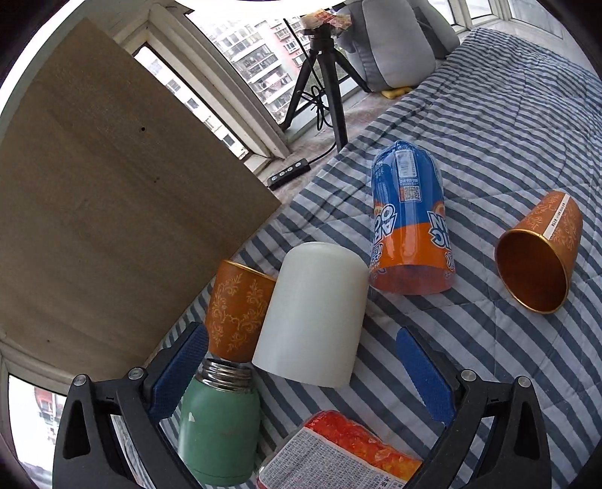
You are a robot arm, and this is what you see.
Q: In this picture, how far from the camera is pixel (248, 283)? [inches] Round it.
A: 7 in.
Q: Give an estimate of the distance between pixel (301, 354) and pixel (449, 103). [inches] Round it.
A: 15 in.
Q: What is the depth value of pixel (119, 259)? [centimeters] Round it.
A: 23 cm.
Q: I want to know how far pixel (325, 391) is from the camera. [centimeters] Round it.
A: 18 cm.
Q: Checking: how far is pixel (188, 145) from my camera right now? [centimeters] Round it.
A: 21 cm.
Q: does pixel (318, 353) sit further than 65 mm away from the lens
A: Yes.
